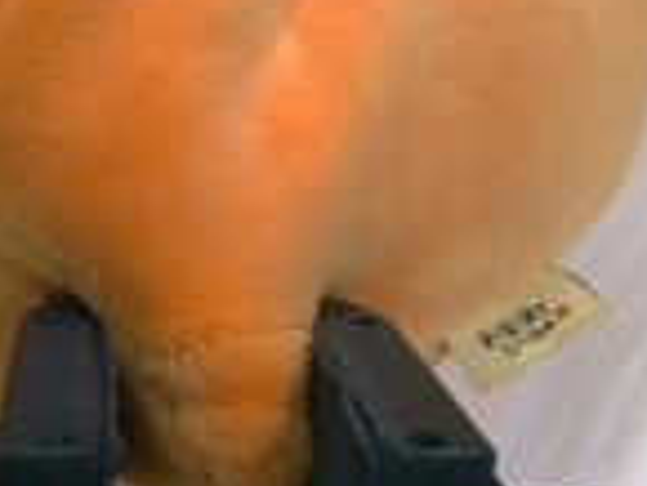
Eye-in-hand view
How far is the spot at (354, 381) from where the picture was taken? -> 3.4 inches
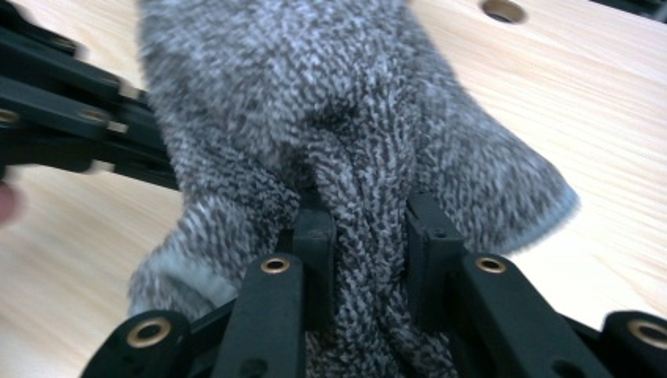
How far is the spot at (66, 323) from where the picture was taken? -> 6.6 inches
